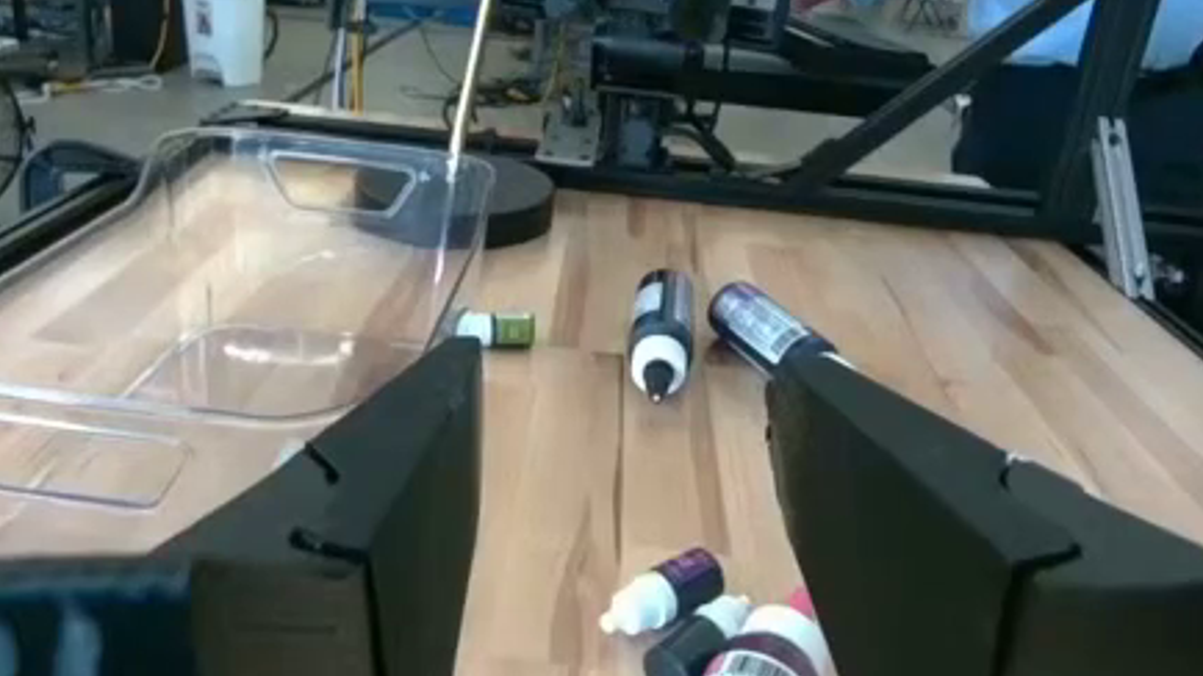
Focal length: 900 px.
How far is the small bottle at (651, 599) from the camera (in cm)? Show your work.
Actual size ≈ 4.7 cm
Endpoints: (603, 625), (718, 565)
Size in the image = √((718 - 603)² + (625 - 565)²) = 130 px
Depth = focal length · actual size / size in the image = 900 · 4.7 / 130 = 32.5 cm
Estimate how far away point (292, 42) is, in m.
4.224
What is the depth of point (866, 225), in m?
0.738
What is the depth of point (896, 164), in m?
0.864
